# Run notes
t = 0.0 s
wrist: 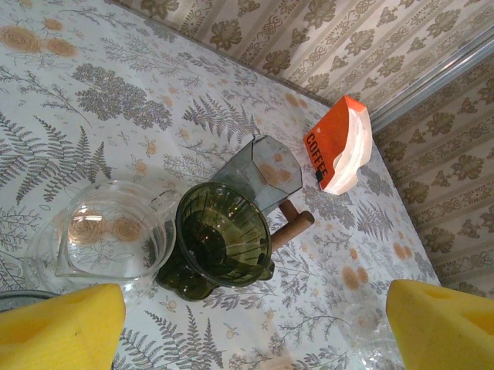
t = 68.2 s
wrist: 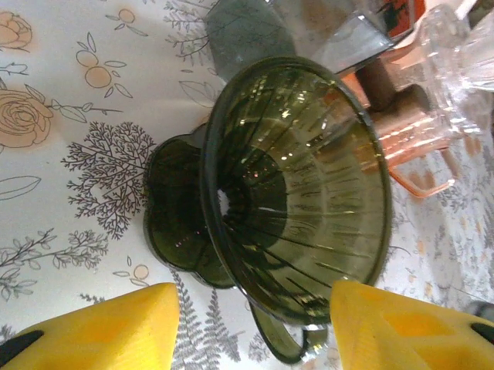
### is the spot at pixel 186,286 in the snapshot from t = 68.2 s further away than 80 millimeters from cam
yes

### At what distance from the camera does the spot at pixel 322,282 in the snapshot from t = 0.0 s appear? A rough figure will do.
453 millimeters

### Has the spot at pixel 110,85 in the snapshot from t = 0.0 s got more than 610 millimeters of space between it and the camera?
no

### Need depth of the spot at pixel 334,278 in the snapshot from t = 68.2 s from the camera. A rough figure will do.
134 millimeters

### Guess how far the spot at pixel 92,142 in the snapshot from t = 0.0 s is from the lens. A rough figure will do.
336 millimeters

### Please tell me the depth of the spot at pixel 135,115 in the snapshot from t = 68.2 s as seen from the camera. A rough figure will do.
162 millimeters

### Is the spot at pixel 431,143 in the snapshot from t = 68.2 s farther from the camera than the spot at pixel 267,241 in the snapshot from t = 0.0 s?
no

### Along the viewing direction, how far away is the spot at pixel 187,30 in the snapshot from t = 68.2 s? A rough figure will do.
189 millimeters

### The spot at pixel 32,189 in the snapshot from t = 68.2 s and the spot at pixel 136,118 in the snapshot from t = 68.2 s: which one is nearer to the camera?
the spot at pixel 32,189 in the snapshot from t = 68.2 s

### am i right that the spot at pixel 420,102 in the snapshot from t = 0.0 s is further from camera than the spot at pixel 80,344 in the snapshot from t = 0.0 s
yes

